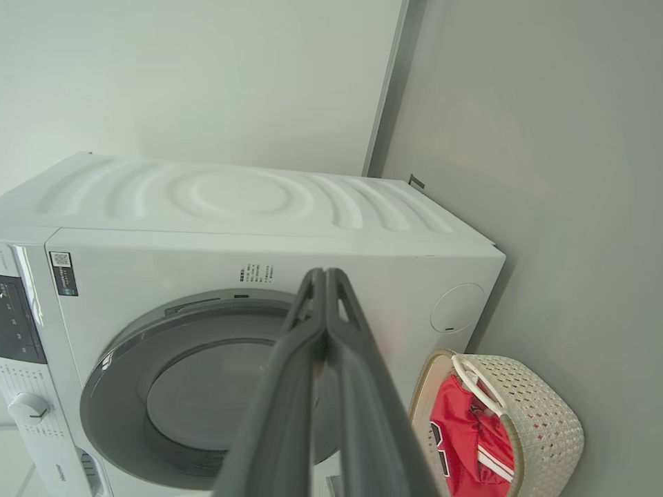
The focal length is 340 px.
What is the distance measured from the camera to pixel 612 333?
1.421 feet

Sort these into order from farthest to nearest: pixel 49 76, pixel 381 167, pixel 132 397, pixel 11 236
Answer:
pixel 381 167 > pixel 49 76 > pixel 132 397 > pixel 11 236

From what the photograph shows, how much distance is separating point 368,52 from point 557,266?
67.1 centimetres

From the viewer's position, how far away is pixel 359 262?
479mm

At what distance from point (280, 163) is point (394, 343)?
2.032 ft

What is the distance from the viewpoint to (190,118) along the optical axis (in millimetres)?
864

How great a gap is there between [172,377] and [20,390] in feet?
0.743

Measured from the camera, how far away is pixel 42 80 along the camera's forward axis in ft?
2.469

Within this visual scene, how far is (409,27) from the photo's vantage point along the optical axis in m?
0.885

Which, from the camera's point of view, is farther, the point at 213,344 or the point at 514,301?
the point at 514,301

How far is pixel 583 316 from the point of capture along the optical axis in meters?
0.474

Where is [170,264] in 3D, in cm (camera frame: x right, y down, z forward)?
(-20.8, 2.0, 42.2)

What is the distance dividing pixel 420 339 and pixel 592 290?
0.245 meters

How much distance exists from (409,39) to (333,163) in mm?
360

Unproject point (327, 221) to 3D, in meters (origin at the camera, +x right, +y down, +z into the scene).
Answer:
(-0.009, -0.045, 0.561)

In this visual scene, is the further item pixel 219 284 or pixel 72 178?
pixel 72 178

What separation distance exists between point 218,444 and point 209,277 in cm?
36.4

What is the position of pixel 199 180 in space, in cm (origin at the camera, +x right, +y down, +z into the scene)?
(-25.7, -13.1, 64.8)

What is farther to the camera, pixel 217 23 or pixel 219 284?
pixel 217 23

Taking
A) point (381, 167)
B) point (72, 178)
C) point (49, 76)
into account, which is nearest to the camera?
point (72, 178)

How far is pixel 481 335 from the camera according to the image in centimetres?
63.4

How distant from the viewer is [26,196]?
1.519 feet

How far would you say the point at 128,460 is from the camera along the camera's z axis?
0.498 metres
